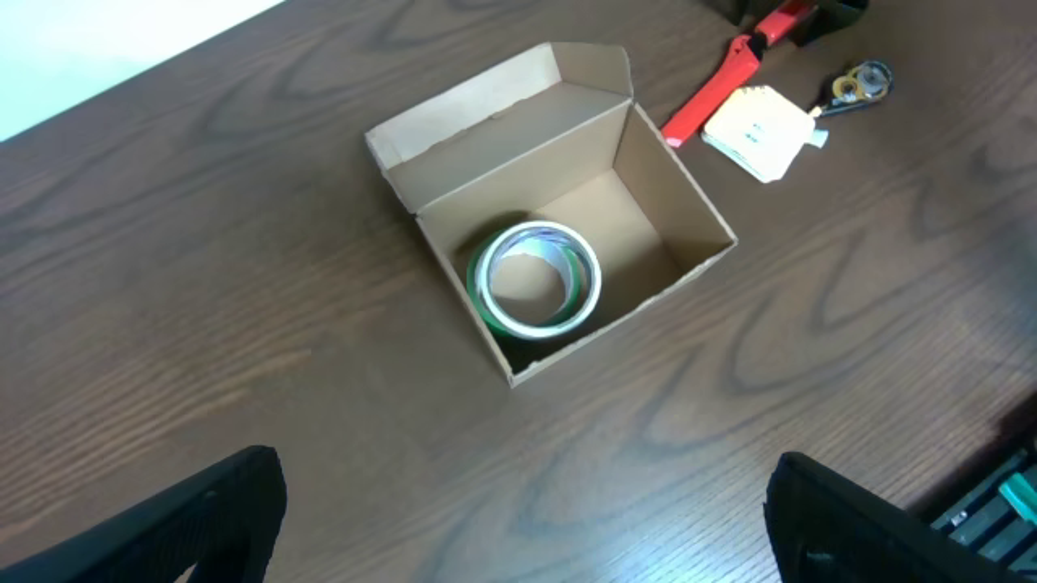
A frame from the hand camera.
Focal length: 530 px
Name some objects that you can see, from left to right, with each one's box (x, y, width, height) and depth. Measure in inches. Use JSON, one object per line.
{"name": "open cardboard box", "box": [366, 44, 371, 341], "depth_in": 16.1}
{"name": "green tape roll", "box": [467, 232, 116, 105], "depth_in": 16.2}
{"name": "red handled tool", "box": [661, 0, 156, 147], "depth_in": 20.2}
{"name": "white paper tag", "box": [703, 86, 112, 97], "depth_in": 19.3}
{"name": "small black keychain", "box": [810, 60, 83, 58], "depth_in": 20.1}

